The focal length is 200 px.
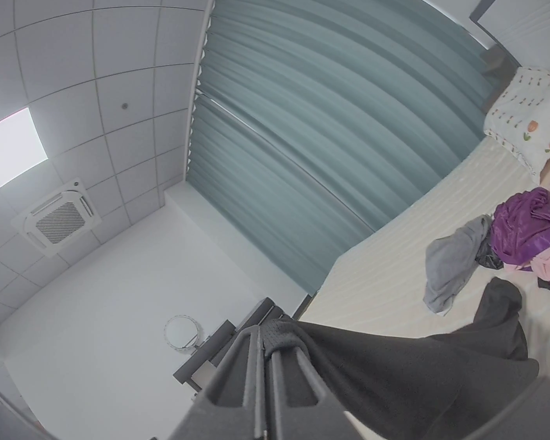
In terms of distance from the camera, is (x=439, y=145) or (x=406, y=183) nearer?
(x=439, y=145)

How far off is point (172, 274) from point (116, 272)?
874 mm

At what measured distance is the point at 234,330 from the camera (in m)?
2.402

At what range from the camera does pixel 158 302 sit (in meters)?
2.492

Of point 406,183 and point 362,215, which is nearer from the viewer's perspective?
point 406,183

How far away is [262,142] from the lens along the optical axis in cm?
204.7

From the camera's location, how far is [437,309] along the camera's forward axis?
0.454 m

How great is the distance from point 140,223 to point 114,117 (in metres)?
1.910

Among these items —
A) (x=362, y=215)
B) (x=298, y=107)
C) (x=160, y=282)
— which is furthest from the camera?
(x=160, y=282)

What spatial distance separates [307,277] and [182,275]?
1.885 metres

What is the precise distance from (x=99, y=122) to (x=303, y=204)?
2278 millimetres

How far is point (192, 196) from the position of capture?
126.64 inches

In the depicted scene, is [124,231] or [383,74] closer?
[383,74]

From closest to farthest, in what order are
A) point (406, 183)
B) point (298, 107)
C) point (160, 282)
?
1. point (406, 183)
2. point (298, 107)
3. point (160, 282)

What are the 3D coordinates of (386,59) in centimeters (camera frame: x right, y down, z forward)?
(78.7, -109.3, 107.7)

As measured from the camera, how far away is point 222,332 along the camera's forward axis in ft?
7.576

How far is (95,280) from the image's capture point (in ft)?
7.371

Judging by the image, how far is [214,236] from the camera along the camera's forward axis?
9.882 feet

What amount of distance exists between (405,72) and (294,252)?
2.285 m

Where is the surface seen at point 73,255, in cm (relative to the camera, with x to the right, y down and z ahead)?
(-289.6, 50.5, 207.0)

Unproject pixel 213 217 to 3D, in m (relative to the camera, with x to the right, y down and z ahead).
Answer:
(-0.990, -0.036, 3.168)

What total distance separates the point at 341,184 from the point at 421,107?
921 mm

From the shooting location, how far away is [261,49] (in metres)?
1.483
